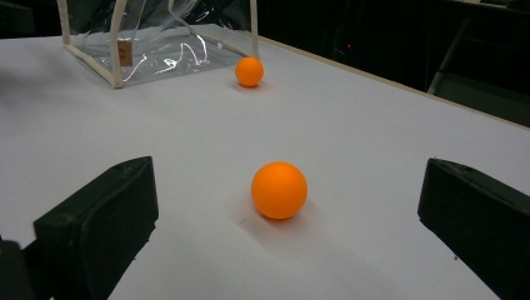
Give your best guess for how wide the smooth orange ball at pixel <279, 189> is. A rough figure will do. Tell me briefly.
The physical width of the smooth orange ball at pixel <279, 189> comes out to 4 centimeters.
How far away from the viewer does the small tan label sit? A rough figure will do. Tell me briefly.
The depth of the small tan label is 34 centimeters.
